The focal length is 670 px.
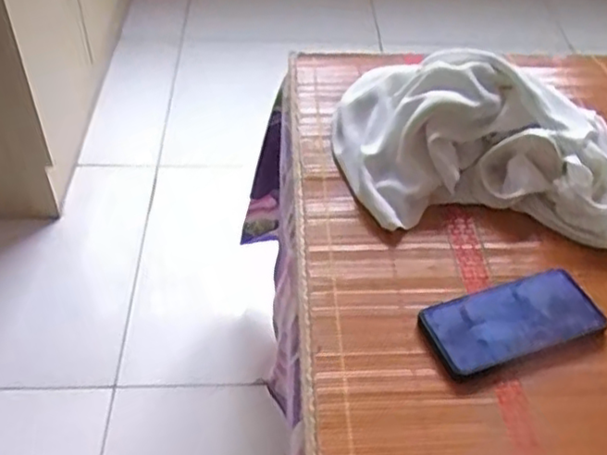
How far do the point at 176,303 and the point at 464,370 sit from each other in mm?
985

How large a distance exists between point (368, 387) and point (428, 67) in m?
0.40

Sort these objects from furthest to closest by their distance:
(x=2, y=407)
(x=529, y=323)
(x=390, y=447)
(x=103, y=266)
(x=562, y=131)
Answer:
1. (x=103, y=266)
2. (x=2, y=407)
3. (x=562, y=131)
4. (x=529, y=323)
5. (x=390, y=447)

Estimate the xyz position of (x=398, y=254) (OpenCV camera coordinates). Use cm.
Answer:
(9.5, 2.7, 66.8)

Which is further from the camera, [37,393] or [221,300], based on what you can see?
[221,300]

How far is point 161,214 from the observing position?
5.125 ft

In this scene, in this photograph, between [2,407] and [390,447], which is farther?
[2,407]

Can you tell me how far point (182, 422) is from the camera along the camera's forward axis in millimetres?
1199

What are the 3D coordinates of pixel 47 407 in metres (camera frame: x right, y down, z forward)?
(-0.450, 0.317, 1.187)

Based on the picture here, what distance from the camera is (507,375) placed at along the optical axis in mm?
562

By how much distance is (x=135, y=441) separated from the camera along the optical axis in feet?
3.90

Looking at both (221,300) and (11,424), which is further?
(221,300)

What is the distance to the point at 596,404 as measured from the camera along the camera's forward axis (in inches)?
21.58

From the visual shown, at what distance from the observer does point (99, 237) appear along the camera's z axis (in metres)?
1.49

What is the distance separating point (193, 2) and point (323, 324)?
207.0 centimetres

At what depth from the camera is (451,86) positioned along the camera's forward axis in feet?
2.47

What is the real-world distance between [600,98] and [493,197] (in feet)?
0.95

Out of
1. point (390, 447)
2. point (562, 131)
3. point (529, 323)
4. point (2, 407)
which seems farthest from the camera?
point (2, 407)

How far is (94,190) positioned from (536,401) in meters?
1.24

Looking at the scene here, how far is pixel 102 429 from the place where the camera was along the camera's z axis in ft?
3.91

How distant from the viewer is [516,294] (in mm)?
620

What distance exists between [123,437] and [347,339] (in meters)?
0.75

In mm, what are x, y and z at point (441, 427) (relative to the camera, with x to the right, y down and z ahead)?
(111, 160, 532)
